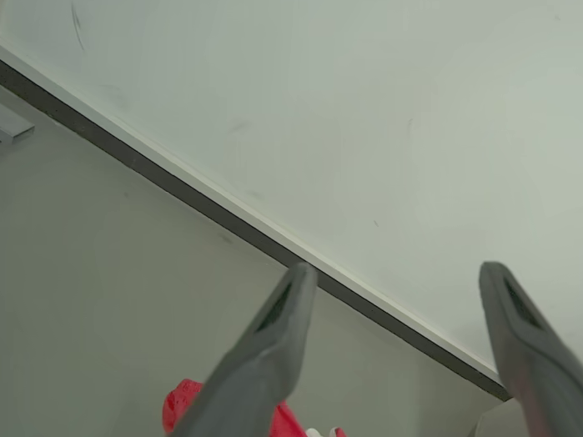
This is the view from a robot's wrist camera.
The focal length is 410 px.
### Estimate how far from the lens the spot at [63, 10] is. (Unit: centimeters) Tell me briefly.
Somewhere near 68.3 cm.

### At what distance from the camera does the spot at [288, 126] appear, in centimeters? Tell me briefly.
Roughly 67.8 cm from the viewpoint.

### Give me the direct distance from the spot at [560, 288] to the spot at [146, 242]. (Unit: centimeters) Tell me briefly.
I get 74.6 cm.

